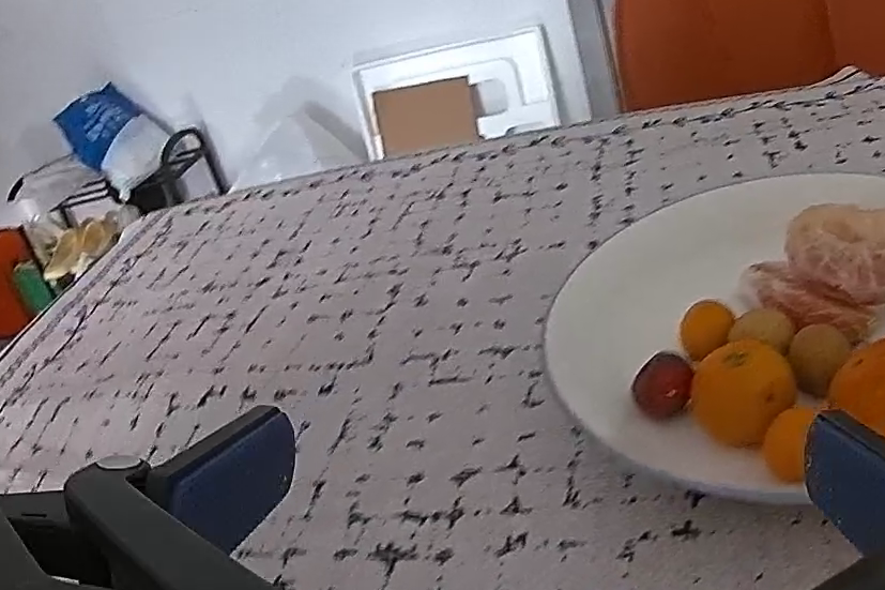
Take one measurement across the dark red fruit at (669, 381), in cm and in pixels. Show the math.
Actual size ≈ 2.5 cm
Opposite edges: (642, 410), (688, 363)
Size in pixels = √((688 − 642)² + (410 − 363)²) = 66 px
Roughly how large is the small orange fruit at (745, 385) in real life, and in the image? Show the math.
Actual size ≈ 3.7 cm
Opposite edges: (706, 431), (775, 350)
Size in pixels = √((775 − 706)² + (431 − 350)²) = 106 px
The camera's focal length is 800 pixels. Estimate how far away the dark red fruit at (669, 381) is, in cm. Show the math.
Distance = focal length × actual size ÷ size in pixels = 800 × 2.5 ÷ 66 = 30.3 cm
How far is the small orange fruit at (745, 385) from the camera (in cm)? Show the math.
Distance = focal length × actual size ÷ size in pixels = 800 × 3.7 ÷ 106 = 27.9 cm
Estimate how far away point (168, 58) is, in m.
1.875
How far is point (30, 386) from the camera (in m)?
0.429
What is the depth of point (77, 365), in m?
0.441
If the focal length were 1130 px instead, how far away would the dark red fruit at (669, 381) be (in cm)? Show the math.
Distance = focal length × actual size ÷ size in pixels = 1130 × 2.5 ÷ 66 = 42.8 cm
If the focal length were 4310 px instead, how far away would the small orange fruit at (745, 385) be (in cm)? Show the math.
Distance = focal length × actual size ÷ size in pixels = 4310 × 3.7 ÷ 106 = 150.4 cm
